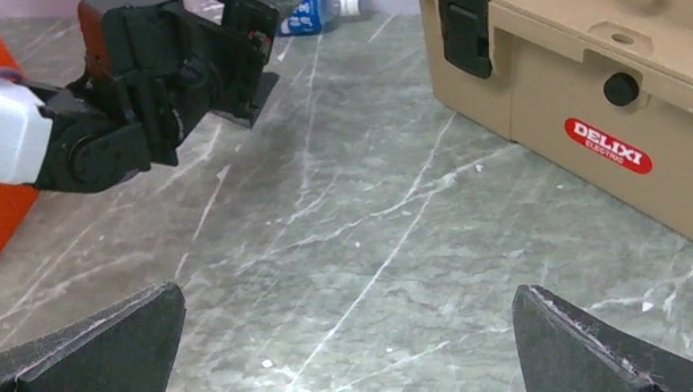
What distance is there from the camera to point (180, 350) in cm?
48.1

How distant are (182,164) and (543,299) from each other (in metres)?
0.56

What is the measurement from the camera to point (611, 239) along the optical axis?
0.47 meters

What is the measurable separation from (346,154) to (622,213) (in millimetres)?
268

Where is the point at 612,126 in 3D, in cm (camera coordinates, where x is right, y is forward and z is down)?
(20.4, 43.4, -5.3)

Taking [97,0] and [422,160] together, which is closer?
[97,0]

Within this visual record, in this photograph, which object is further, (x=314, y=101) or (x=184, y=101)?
(x=314, y=101)

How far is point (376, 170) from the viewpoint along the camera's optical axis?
573 mm

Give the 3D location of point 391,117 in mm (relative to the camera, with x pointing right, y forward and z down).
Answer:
(49, 620, -84)

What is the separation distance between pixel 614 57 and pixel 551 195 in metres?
0.17

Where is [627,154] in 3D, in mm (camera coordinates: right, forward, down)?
(220, 441, -33)

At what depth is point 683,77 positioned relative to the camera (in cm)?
33.4

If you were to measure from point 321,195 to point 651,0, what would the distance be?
0.33 metres

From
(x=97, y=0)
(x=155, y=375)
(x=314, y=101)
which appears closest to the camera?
(x=155, y=375)

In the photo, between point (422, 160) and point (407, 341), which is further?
point (422, 160)

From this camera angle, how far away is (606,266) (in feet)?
1.50

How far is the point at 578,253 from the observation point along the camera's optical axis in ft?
1.54

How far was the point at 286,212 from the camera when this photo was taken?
55.9 centimetres

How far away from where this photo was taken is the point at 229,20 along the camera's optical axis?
51.5cm

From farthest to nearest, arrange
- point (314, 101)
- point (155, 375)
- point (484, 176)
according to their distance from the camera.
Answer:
point (314, 101)
point (484, 176)
point (155, 375)

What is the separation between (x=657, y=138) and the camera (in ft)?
1.33

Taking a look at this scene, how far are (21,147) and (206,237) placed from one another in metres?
0.21

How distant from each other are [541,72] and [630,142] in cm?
8.7
